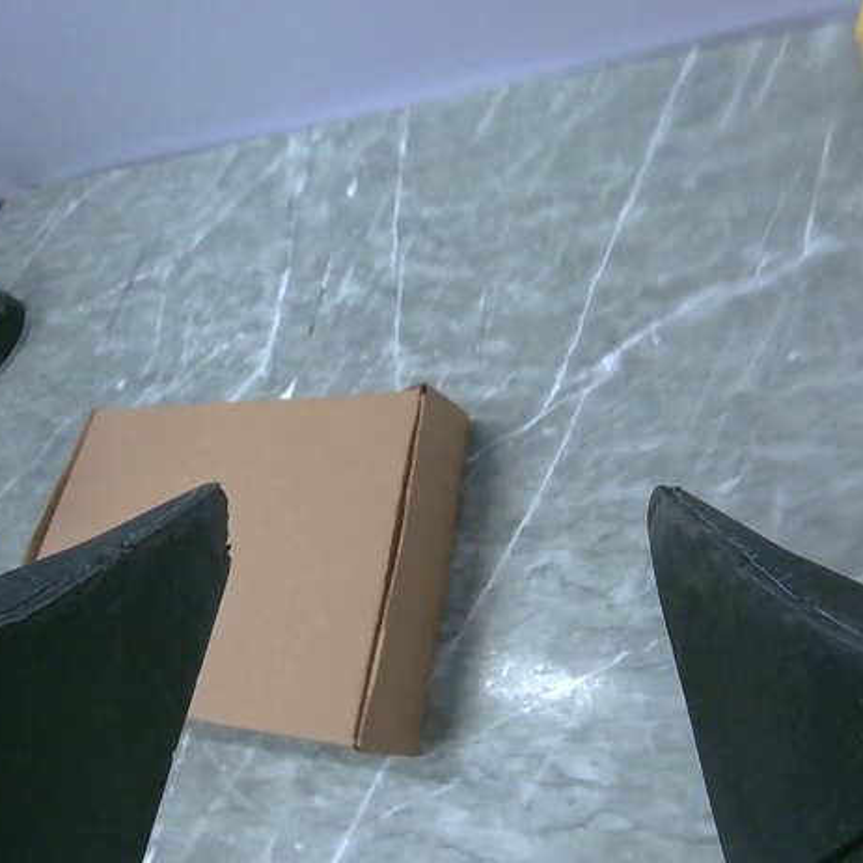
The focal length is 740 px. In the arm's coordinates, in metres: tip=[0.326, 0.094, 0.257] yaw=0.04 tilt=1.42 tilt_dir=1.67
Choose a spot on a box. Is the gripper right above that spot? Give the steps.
Box: at (343, 485)
Going straight down, the gripper lands at: (660, 696)
Gap right in the image ≈ -0.142 m
Gap up in the image ≈ 0.105 m
Image right, in the arm's axes = (cos(yaw), sin(yaw)) = (cos(0.04), sin(0.04)) = (0.999, 0.040)
Image up, in the arm's axes = (-sin(yaw), cos(yaw)) = (-0.040, 0.999)
Move = gap right × image right + gap up × image up = -0.142 × (0.999, 0.040) + 0.105 × (-0.040, 0.999) = (-0.146, 0.099) m
Goal = tip + move = (0.326, 0.094) + (-0.146, 0.099) = (0.180, 0.193) m
Length of the move = √((-0.146)² + 0.099²) = 0.176 m
Lined up (within 0.02 m)? 0.176 ≥ 0.02, so no
